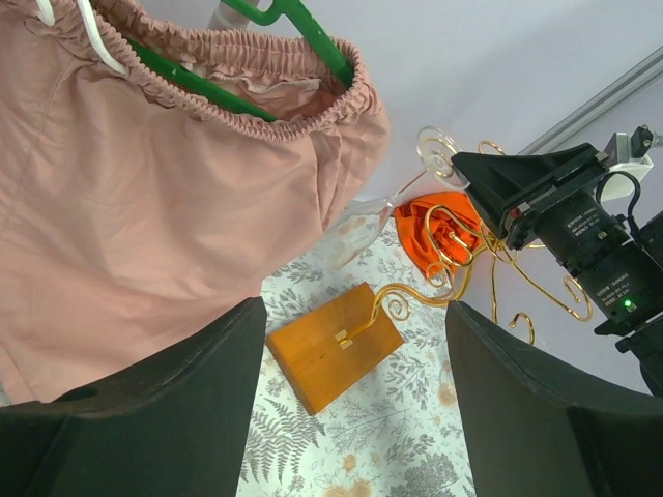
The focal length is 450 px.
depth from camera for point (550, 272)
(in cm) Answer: 80.7 cm.
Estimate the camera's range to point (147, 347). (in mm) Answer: 489 mm.
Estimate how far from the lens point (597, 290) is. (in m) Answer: 0.342 m.
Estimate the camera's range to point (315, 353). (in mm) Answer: 622 mm.
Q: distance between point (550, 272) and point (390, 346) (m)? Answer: 0.351 m.
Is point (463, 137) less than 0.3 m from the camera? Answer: No.
